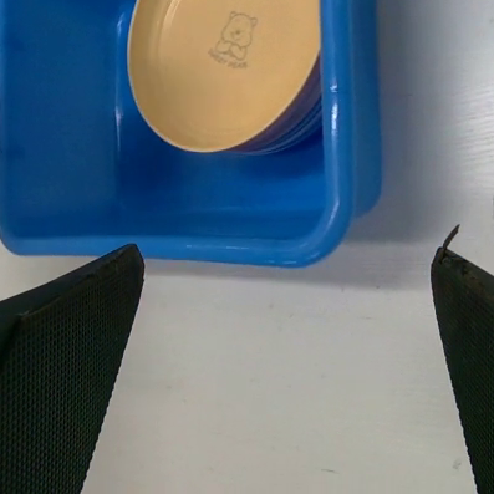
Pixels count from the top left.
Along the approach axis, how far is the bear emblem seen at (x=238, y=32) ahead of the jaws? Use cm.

about 27.4 cm

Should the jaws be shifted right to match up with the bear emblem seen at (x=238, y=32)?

no

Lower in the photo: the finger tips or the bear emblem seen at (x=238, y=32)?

the finger tips

